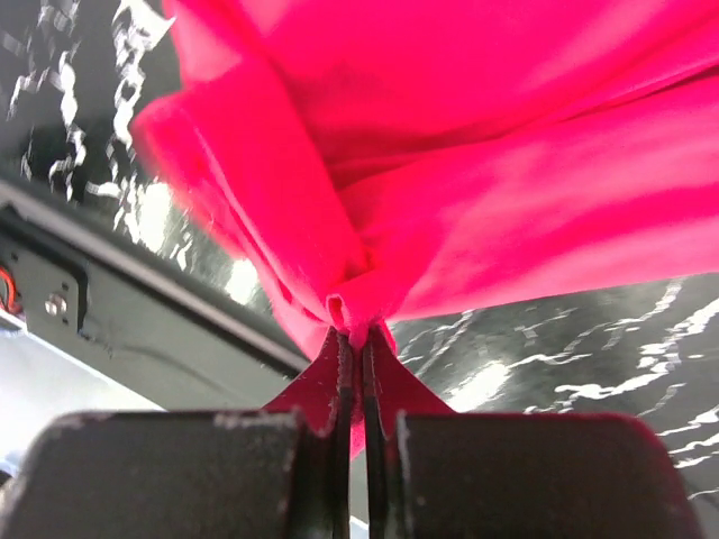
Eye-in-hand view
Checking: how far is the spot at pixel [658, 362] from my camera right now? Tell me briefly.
21.3 cm, roughly.
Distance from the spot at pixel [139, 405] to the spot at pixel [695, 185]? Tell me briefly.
Around 41.6 cm, point to point.
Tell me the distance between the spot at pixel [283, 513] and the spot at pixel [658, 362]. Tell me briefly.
It comes to 23.7 cm.
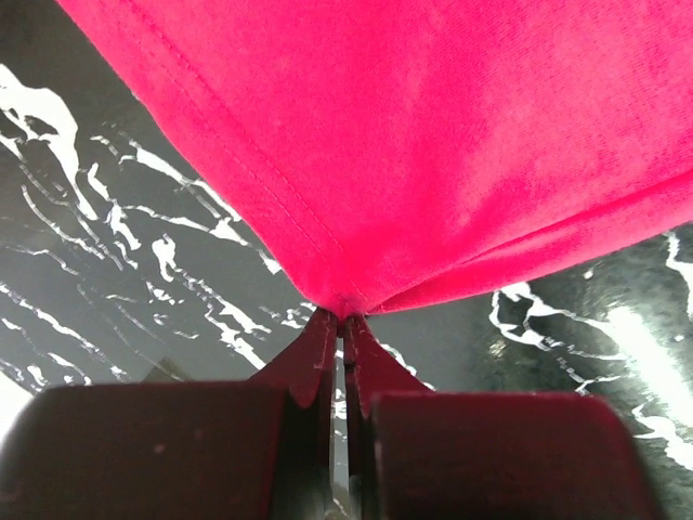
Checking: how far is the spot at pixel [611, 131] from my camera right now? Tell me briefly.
9.3 cm, roughly.
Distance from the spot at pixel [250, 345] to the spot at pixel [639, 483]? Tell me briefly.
Around 16.6 cm, point to point.
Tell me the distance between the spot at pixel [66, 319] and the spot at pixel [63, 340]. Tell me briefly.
It comes to 2.5 cm.
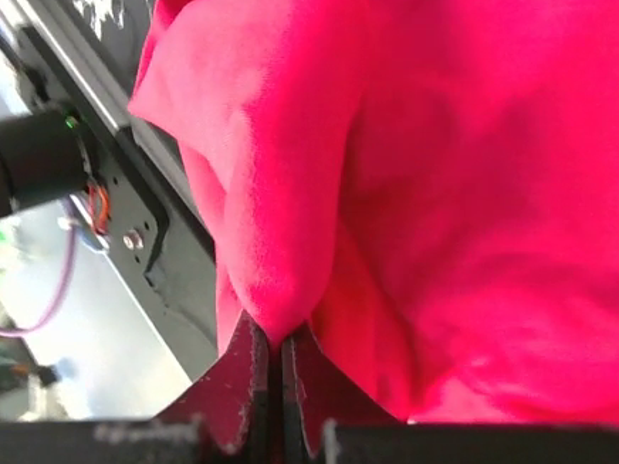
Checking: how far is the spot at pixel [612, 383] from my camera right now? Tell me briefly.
15.1 cm, roughly.
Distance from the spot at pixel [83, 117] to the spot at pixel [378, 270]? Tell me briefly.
Around 26.8 cm, point to point.
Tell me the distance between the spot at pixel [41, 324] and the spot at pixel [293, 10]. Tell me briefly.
It comes to 47.6 cm.
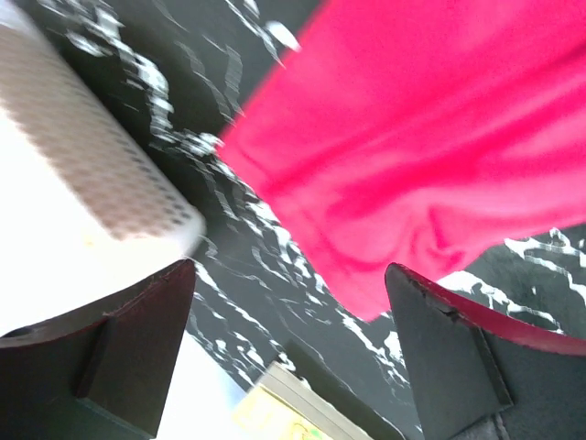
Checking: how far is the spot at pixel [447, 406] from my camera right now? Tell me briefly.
9.0 cm, roughly.
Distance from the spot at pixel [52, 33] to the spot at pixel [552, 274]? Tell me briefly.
Around 42.5 cm, point to point.
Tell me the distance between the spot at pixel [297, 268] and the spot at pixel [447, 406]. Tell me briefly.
It comes to 21.5 cm.
